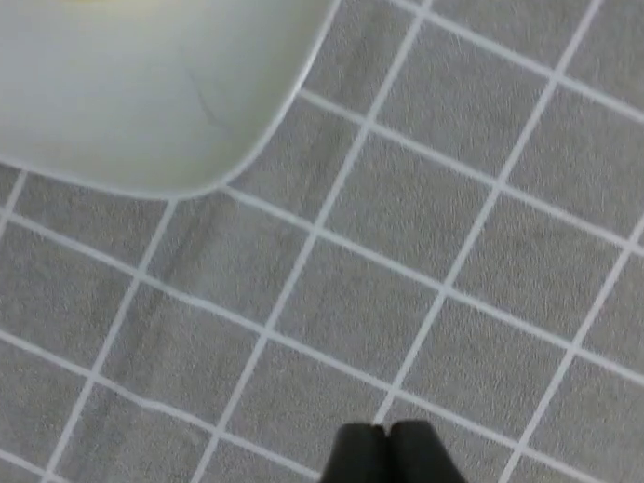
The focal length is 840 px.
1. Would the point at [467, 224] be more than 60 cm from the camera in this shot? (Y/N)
N
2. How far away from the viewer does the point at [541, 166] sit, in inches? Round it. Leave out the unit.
11
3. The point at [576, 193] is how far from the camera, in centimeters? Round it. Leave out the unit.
28
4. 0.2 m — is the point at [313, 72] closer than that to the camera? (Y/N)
N
